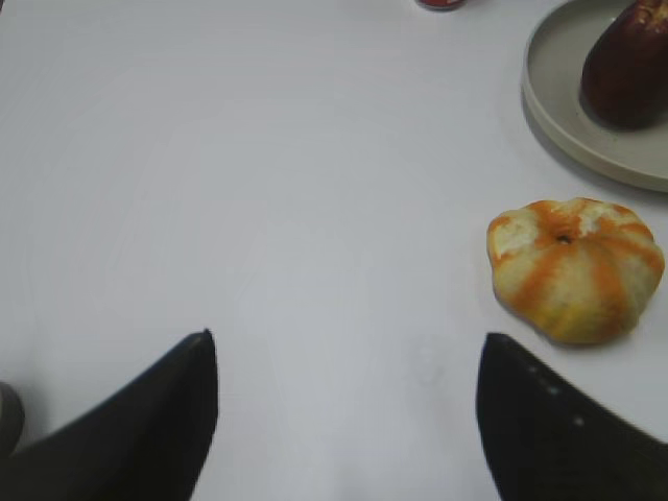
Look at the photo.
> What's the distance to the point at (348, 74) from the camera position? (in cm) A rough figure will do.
46 cm.
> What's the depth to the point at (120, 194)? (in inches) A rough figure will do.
16 in.
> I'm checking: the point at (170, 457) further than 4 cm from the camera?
Yes.
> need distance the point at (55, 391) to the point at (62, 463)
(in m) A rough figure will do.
0.31 m.
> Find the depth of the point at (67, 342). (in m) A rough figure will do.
0.35 m.
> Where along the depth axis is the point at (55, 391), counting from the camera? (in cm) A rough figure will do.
34 cm.
